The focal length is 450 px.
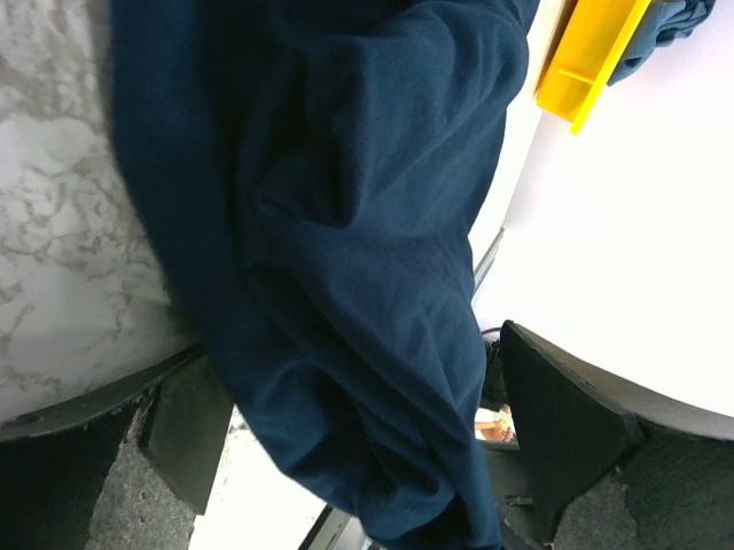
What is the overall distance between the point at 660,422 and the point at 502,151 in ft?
1.54

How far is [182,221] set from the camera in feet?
0.33

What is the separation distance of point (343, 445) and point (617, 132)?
2.430 feet

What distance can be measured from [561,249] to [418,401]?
0.81m

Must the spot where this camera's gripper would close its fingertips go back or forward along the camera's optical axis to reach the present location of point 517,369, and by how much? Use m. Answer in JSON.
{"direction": "back", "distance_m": 0.019}

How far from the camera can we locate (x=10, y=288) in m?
0.08

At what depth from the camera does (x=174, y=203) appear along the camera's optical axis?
9.8cm

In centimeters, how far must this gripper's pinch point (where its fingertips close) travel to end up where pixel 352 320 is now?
4.0

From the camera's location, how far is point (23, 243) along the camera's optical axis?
78 mm

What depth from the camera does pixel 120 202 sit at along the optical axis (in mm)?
92

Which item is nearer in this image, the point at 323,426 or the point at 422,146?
the point at 422,146

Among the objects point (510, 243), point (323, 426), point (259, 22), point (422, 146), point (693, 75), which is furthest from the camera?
point (510, 243)

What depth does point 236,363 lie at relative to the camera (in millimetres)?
120

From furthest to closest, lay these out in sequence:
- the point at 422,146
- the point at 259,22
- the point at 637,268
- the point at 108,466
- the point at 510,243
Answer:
the point at 510,243 → the point at 637,268 → the point at 422,146 → the point at 259,22 → the point at 108,466

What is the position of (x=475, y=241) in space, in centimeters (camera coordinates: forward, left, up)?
(58.9, -13.3, 4.7)

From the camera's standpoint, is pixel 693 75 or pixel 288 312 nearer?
pixel 288 312

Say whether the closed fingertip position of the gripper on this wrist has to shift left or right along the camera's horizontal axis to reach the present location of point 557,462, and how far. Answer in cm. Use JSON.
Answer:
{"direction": "right", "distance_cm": 4.4}

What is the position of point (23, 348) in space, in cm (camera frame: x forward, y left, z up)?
(8.6, 6.8, -1.4)

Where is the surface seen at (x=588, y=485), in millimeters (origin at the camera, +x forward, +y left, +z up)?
(87, -42, -41)

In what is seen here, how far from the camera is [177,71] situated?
0.09 meters

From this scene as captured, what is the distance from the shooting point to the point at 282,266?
107 mm

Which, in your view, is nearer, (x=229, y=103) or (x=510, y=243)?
(x=229, y=103)

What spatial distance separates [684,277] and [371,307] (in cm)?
83.7

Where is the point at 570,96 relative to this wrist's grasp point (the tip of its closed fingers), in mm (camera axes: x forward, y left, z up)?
(356, -224, 223)

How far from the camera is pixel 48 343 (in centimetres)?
9.0

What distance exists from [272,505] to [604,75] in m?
0.51

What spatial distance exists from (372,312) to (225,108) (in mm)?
58
